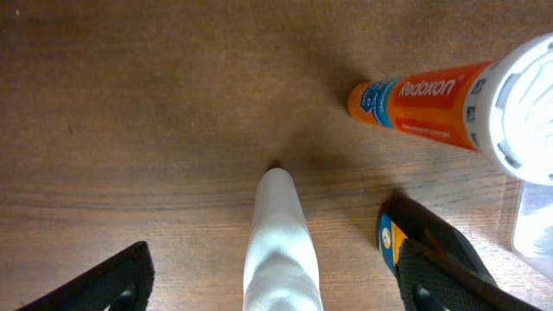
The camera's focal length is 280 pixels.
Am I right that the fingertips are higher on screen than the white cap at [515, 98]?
No

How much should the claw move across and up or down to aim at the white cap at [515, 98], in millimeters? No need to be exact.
52 millimetres to the right, 57 millimetres up

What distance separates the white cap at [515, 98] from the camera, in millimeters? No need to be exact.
About 60 millimetres

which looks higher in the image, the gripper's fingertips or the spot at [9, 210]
The spot at [9, 210]

